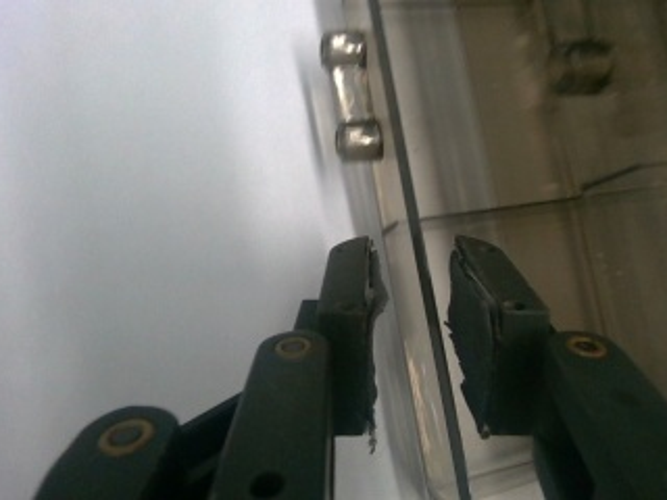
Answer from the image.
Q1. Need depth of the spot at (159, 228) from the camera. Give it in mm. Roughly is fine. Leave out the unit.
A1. 129

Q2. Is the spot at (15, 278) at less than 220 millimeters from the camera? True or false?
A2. True.

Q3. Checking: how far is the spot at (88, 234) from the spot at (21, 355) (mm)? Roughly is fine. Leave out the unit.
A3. 34

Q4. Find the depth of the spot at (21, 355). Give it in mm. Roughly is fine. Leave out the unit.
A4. 122

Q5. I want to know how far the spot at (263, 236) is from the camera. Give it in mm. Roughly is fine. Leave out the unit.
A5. 131

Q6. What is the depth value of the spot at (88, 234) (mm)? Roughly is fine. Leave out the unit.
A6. 127

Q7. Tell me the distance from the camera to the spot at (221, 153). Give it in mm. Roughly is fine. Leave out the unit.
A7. 133

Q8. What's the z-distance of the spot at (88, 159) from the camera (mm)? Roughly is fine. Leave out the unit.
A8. 129

